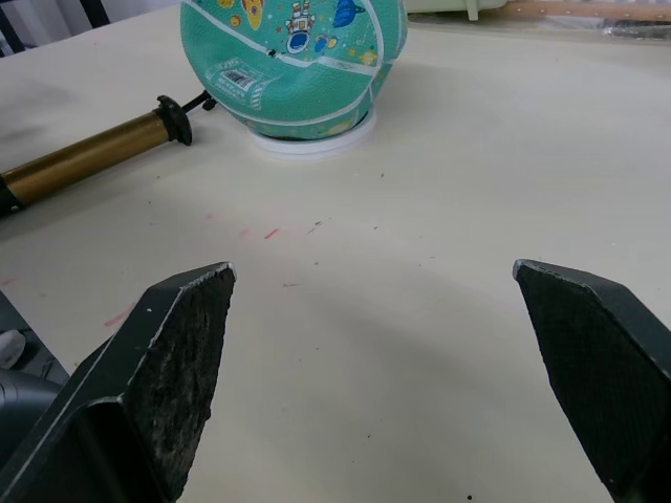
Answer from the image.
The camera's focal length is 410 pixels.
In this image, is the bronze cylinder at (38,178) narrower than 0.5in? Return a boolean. False
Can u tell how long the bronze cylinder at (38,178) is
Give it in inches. 5.1in
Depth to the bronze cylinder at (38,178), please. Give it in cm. 32.1cm
